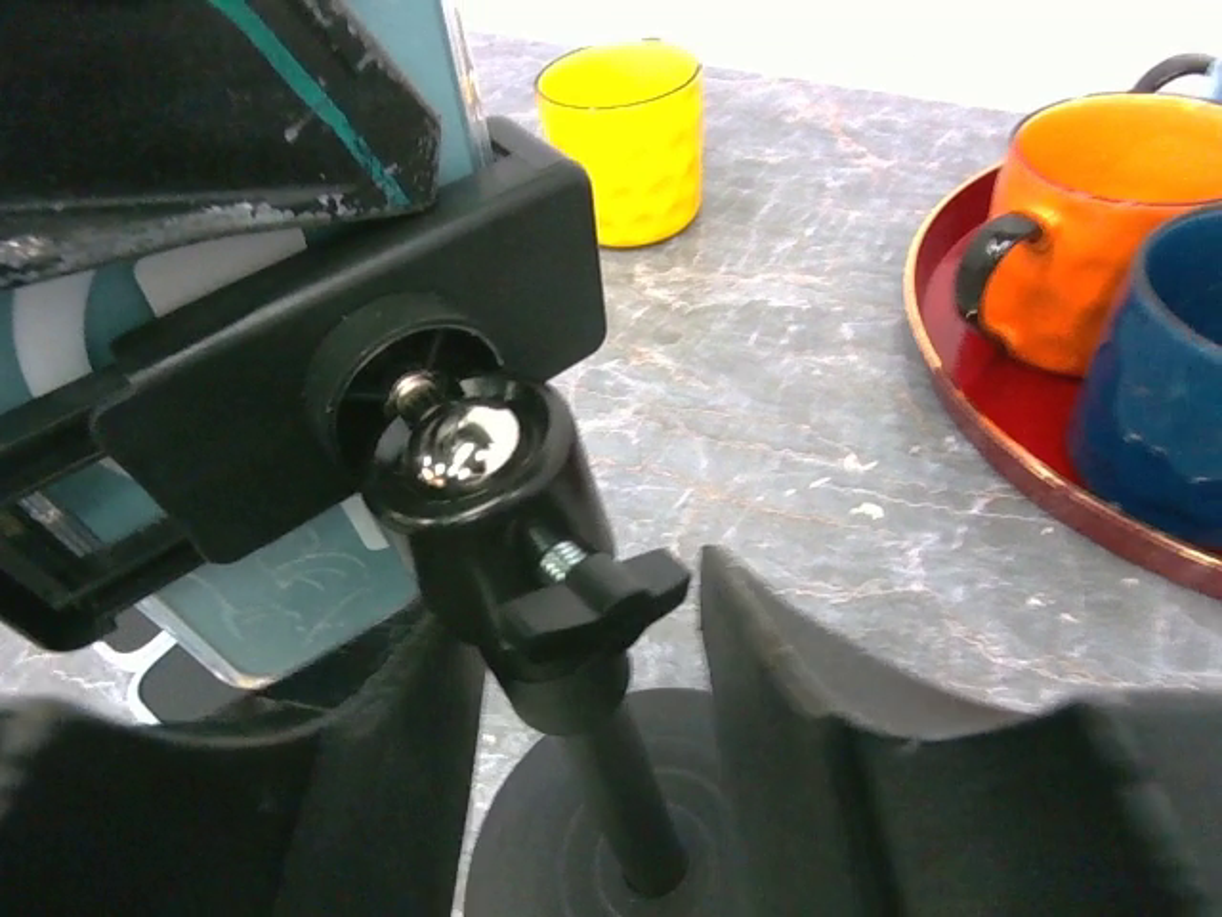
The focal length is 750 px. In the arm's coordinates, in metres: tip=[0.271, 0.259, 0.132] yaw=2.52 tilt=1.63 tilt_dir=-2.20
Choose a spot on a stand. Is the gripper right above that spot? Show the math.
Stand: at (468, 449)
Spot straight below the gripper: (598, 564)
Offset right in the image ~ -0.007 m
Offset up in the image ~ -0.028 m (as if seen from straight overhead; perspective puts the point's pixel above the landing spot)
Image right, in the arm's axes = (cos(yaw), sin(yaw)) = (cos(2.52), sin(2.52)) = (-0.813, 0.582)
Image up, in the arm's axes = (-sin(yaw), cos(yaw)) = (-0.582, -0.813)
Move = offset right * image right + offset up * image up = -0.007 * (-0.813, 0.582) + (-0.028) * (-0.582, -0.813) = (0.022, 0.019) m
Goal = tip + move = (0.271, 0.259) + (0.022, 0.019) = (0.293, 0.278) m
Length of the move = sqrt(0.022**2 + 0.019**2) = 0.029 m
Lined up (within 0.02 m)? 0.029 >= 0.02, so no
